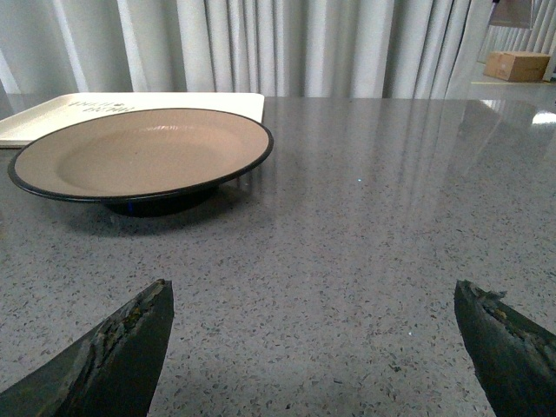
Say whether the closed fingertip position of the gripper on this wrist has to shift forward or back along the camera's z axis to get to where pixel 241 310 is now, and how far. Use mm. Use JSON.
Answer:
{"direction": "forward", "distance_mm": 105}

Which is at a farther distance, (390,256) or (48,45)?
(48,45)

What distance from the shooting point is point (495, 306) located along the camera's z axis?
0.085 meters

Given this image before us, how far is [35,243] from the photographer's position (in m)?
0.260

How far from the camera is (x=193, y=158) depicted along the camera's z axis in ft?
1.188

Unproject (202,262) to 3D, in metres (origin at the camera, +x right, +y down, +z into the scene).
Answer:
(-0.053, 0.035, 0.244)

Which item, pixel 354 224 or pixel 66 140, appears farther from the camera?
pixel 66 140

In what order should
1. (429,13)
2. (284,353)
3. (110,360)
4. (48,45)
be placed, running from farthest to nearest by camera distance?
(48,45)
(429,13)
(284,353)
(110,360)

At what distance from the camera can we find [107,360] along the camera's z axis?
0.068m

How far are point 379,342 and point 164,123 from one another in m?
0.329

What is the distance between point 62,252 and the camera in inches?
9.91

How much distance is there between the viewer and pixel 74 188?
26.6 centimetres

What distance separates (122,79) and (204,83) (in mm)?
183

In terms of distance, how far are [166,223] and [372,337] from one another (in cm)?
18.4

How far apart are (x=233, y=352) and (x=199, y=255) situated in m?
0.088

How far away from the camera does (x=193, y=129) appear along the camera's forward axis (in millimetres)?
394

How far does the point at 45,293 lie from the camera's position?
215 millimetres

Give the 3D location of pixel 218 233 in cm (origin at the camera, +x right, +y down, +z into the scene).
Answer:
(-4.8, 1.6, 27.6)

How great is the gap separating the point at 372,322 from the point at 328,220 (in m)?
0.114

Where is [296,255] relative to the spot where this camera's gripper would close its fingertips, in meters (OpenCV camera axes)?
(0.006, 0.009, 0.152)

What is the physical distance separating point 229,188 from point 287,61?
0.425 meters

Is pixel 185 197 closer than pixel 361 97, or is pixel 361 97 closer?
pixel 185 197

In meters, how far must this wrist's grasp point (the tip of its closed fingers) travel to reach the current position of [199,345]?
0.108

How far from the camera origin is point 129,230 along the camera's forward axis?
0.277 metres

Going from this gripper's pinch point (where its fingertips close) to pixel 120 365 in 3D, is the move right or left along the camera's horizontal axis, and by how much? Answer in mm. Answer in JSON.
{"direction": "left", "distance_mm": 41}

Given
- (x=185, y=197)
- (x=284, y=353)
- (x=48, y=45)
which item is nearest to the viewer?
(x=284, y=353)

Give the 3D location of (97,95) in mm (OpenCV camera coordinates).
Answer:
(-353, -228, 670)
